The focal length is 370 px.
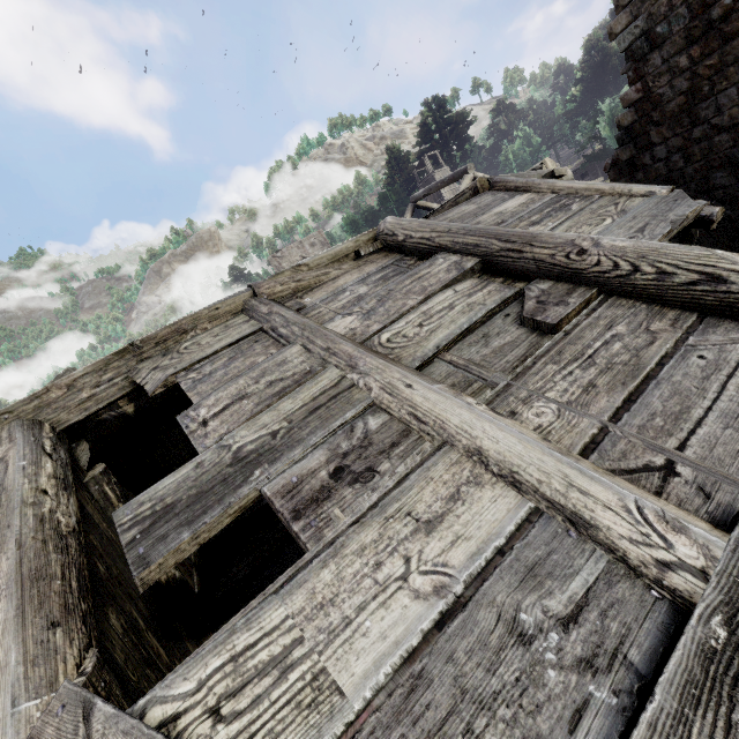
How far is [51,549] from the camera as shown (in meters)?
2.24

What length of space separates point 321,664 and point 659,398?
2236mm

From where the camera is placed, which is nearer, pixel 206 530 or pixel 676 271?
pixel 206 530

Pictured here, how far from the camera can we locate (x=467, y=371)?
2.73 metres

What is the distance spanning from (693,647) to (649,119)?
1315cm

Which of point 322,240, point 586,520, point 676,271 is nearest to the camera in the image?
point 586,520

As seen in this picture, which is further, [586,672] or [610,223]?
[610,223]

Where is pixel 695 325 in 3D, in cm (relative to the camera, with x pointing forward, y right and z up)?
(256, 226, 31)

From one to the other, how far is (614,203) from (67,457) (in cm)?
654

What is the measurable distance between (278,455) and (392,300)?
1896 mm

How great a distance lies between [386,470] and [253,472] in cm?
87

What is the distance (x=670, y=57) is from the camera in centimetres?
884

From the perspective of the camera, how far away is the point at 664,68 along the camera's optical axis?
9.05 m

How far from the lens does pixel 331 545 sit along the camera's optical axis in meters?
1.87

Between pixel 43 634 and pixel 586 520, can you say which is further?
pixel 43 634

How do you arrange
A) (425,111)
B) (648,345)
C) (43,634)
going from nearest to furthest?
(43,634), (648,345), (425,111)

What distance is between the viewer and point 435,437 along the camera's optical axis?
228 cm

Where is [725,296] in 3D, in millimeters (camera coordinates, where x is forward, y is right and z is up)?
(2512, 2421, 498)

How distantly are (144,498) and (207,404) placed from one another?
2.72 feet

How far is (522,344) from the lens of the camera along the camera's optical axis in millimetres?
2859

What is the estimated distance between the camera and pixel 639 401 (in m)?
2.16

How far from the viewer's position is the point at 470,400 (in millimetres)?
2387

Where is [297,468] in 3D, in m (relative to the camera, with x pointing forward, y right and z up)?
(2.34, -0.46, -0.63)
